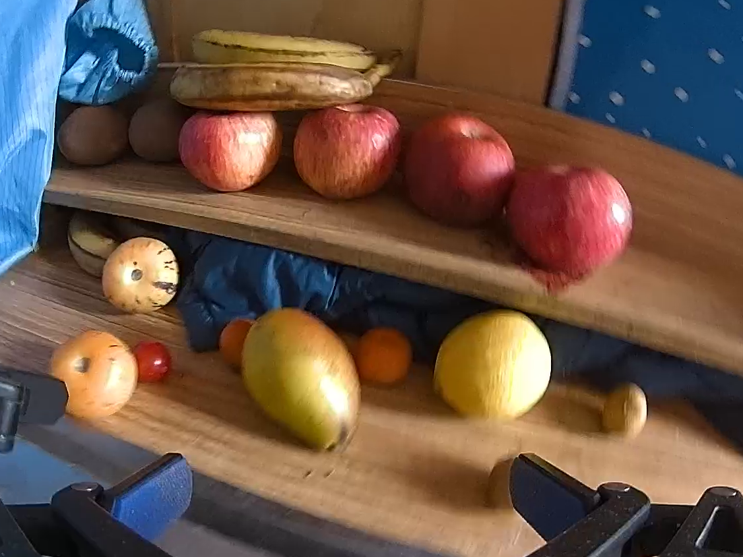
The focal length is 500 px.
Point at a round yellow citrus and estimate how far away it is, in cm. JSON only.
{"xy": [493, 365], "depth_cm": 23.0}
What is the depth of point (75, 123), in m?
0.306
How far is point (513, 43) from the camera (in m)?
0.257
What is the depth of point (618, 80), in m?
0.244
